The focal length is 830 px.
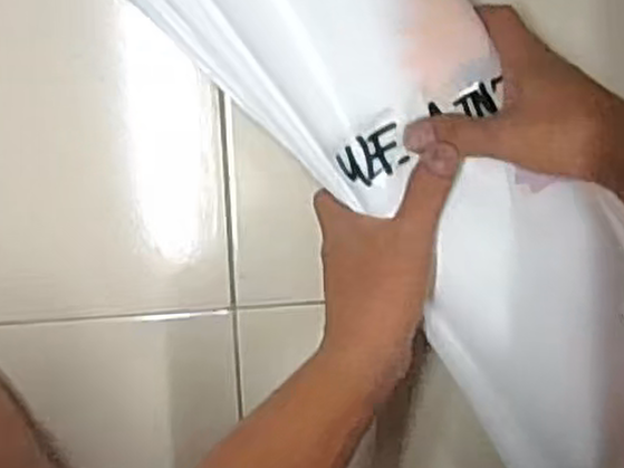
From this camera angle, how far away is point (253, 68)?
468mm

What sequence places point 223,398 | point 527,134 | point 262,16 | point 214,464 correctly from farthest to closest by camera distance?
point 223,398 → point 262,16 → point 527,134 → point 214,464

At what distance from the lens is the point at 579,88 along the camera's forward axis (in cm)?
41.3

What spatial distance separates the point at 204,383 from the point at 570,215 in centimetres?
26.3

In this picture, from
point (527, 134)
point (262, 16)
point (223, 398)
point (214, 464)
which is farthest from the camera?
point (223, 398)

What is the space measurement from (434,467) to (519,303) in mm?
156

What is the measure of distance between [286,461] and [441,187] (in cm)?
15.7

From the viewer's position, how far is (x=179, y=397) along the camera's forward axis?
571mm

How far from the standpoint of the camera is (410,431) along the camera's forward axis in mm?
566

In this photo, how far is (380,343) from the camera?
0.428 m

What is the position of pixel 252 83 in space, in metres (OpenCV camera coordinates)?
(-0.033, -0.086, 0.471)

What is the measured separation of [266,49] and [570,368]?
0.250 metres

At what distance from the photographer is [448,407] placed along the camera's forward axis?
1.841ft

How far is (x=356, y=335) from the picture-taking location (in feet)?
1.405

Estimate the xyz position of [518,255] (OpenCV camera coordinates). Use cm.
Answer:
(11.8, 1.2, 46.6)

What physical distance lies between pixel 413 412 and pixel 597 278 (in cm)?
16.4

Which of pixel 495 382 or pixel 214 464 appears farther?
pixel 495 382

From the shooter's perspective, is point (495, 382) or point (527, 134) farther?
point (495, 382)

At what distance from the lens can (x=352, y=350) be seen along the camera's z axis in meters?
0.424

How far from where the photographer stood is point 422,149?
44.1cm

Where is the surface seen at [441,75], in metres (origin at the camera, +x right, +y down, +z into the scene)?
(0.074, -0.090, 0.459)

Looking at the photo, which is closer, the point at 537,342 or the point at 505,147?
the point at 505,147

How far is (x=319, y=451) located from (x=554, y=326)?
0.157 metres
